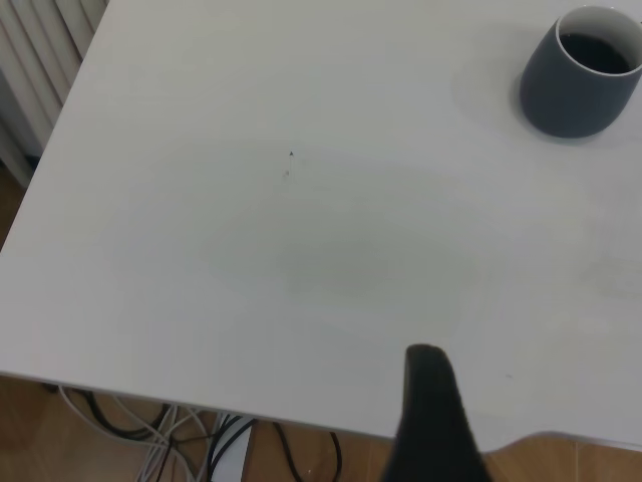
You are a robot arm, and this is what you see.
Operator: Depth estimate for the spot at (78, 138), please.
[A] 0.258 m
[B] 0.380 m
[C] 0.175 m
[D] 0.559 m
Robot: [D] 0.559 m
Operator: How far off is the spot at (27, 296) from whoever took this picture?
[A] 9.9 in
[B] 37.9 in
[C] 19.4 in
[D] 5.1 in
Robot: [C] 19.4 in
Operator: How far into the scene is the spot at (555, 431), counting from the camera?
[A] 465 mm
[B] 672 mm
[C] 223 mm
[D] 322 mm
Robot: [A] 465 mm
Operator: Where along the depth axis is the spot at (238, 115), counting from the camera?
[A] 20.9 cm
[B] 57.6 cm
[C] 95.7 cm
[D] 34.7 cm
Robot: [B] 57.6 cm
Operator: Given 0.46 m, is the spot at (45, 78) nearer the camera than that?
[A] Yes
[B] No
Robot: [B] No
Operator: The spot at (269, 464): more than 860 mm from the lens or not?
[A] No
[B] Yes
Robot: [B] Yes
